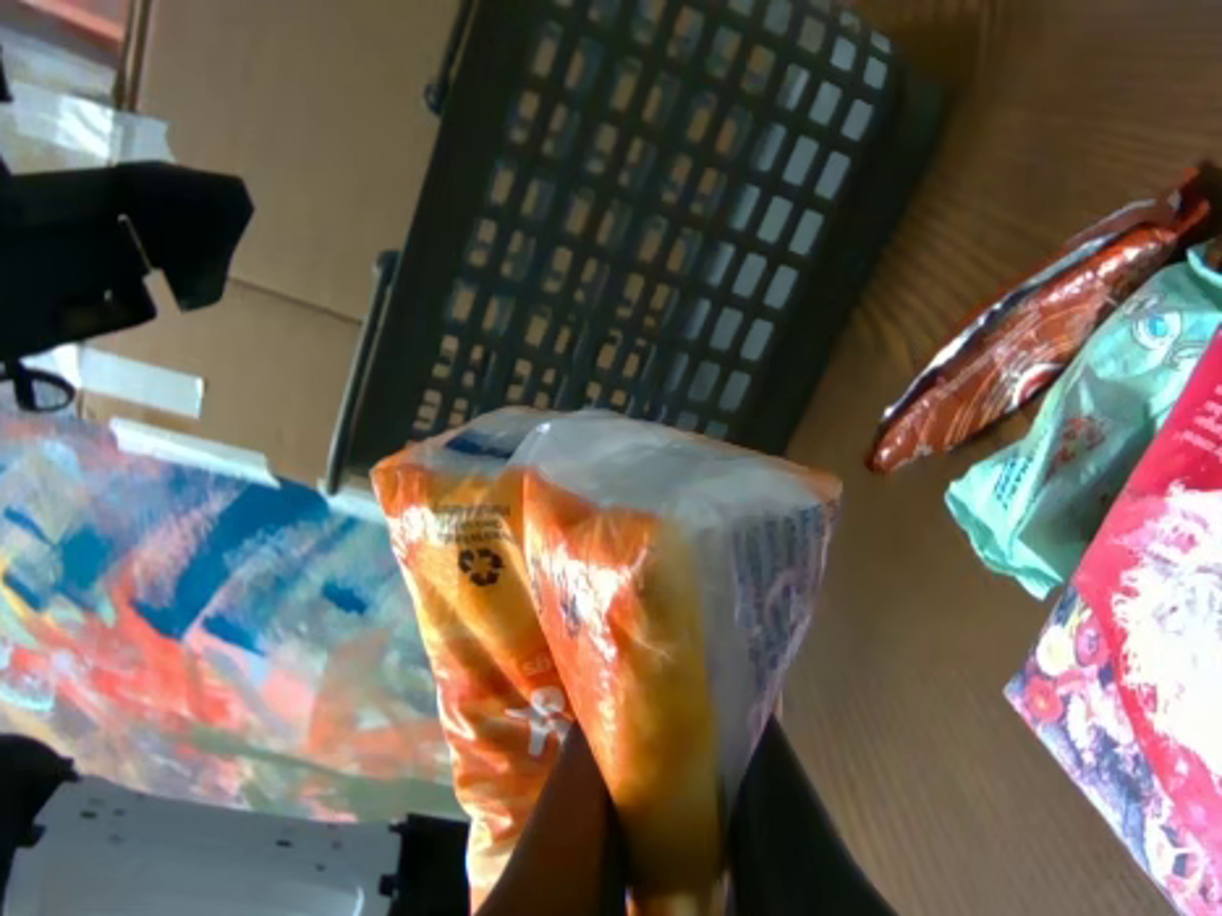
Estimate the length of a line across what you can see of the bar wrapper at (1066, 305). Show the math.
Actual size ≈ 16.5 cm
Edges: (867, 465), (1201, 198)
Apparent size = √((1201 − 867)² + (465 − 198)²) = 428 px
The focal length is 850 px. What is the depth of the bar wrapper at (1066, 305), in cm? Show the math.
Depth = focal length × actual size ÷ apparent size = 850 × 16.5 ÷ 428 = 32.8 cm
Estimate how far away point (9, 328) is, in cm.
32.5
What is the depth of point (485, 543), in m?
0.084
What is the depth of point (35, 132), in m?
0.836
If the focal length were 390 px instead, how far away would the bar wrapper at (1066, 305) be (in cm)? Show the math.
Depth = focal length × actual size ÷ apparent size = 390 × 16.5 ÷ 428 = 15.0 cm
